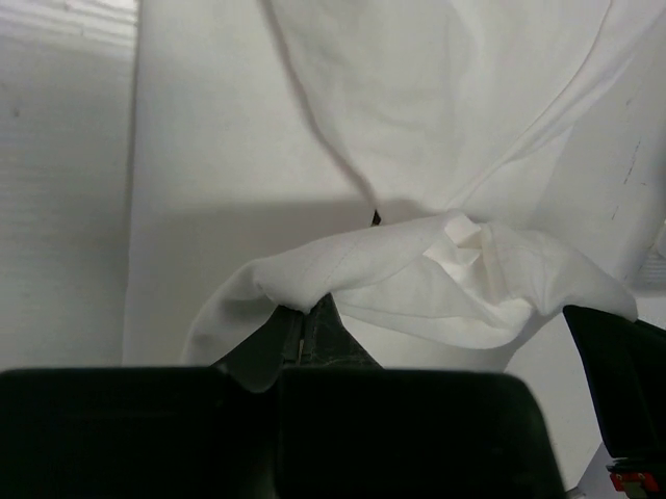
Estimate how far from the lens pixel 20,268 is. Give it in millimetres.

about 162mm

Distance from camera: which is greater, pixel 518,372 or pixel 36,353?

pixel 518,372

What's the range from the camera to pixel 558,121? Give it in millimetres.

about 258mm

